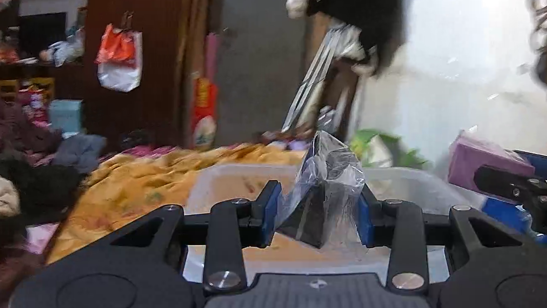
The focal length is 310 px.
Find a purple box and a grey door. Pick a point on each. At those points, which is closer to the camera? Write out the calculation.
Purple box: at (482, 161), depth ~ 19.4 cm
Grey door: at (257, 29), depth ~ 253.3 cm
Comparison: 19.4 < 253.3
Answer: purple box
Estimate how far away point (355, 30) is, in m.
1.346
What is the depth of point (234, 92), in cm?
259.9
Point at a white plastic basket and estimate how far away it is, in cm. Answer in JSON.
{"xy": [219, 184], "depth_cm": 34.0}
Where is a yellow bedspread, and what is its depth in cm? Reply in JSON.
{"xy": [149, 184], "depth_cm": 95.3}
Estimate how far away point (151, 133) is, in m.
2.140
